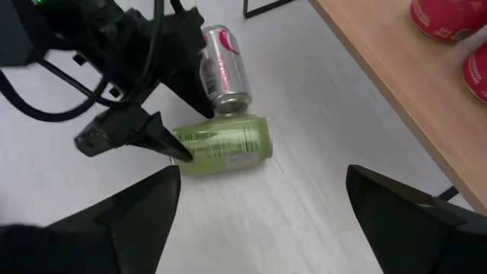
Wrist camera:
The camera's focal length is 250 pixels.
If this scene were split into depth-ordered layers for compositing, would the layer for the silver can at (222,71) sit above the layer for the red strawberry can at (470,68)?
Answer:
no
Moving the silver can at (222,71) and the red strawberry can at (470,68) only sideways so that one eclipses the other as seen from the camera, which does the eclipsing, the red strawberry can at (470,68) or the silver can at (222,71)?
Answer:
the red strawberry can
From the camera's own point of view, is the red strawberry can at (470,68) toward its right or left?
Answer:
right
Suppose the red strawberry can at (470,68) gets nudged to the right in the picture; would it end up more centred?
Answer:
no
